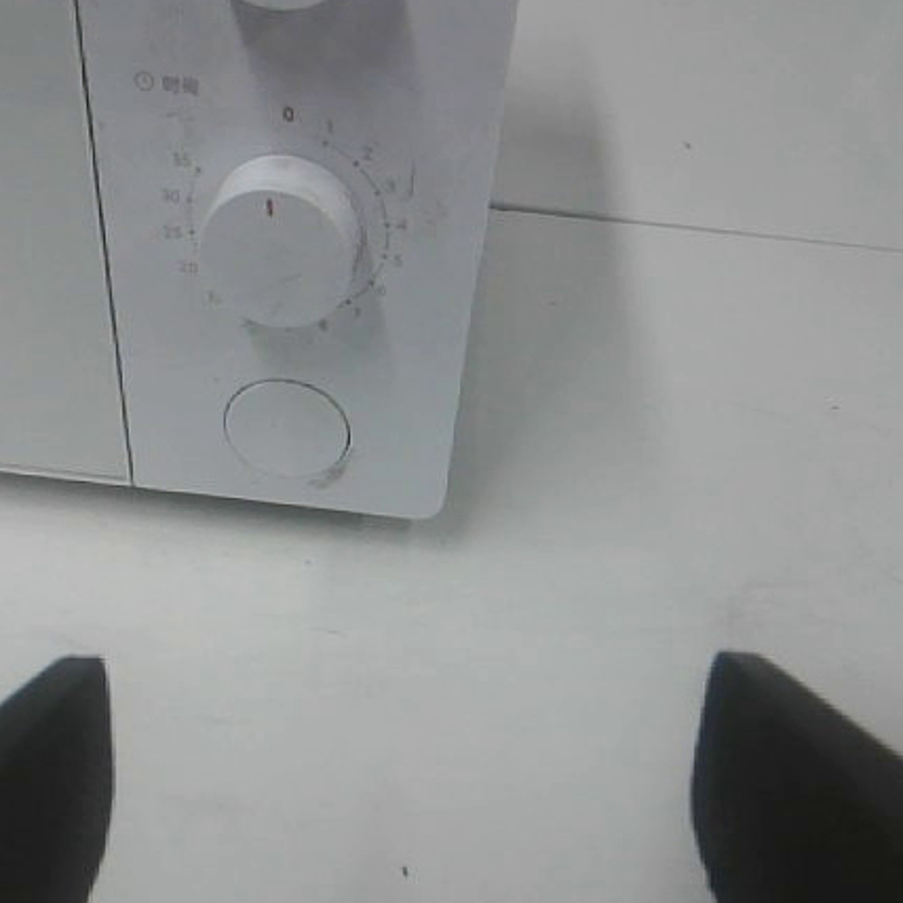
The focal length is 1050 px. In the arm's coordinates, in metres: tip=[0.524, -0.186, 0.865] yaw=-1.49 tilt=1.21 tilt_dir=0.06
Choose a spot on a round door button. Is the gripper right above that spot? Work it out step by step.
Round door button: pixel (287, 433)
Going straight down, the gripper lands: below the picture
Gap right in the picture ≈ -0.024 m
Gap up in the picture ≈ 0.157 m
Picture right, in the arm's axes = (cos(yaw), sin(yaw)) = (cos(-1.49), sin(-1.49)) = (0.081, -0.997)
Picture up, in the arm's axes = (-sin(yaw), cos(yaw)) = (0.997, 0.081)
Move = gap right × picture right + gap up × picture up = -0.024 × (0.081, -0.997) + 0.157 × (0.997, 0.081) = (0.155, 0.037) m
New position = tip + move = (0.524, -0.186) + (0.155, 0.037) = (0.679, -0.149) m
Distance to move = √(0.155² + 0.037²) = 0.159 m
Lined up (within 0.02 m)? 0.159 ≥ 0.02, so no
